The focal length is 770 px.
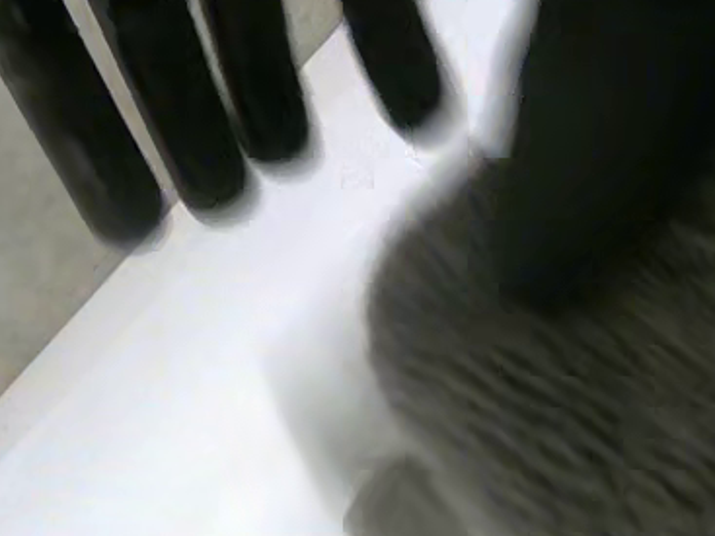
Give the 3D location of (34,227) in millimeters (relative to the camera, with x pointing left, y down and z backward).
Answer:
(233, -30, -546)

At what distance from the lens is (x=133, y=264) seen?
0.534 m

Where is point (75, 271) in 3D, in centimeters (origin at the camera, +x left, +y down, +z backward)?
(21.0, 0.3, -56.3)

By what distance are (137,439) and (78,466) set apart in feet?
0.160

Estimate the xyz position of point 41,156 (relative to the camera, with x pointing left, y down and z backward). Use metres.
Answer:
(0.224, -0.079, -0.536)

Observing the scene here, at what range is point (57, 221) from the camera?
0.550 meters

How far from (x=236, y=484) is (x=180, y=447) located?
54 mm

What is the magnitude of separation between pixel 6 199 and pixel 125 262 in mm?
93

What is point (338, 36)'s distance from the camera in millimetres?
561

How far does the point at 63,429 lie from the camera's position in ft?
1.286

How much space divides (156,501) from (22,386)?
32.5cm

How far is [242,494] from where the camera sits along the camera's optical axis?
0.216 m

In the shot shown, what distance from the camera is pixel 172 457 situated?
26.9 cm

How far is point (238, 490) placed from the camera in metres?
0.220

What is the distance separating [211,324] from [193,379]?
0.036 metres

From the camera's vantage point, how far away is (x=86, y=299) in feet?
1.863

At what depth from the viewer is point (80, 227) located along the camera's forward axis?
55.7 cm
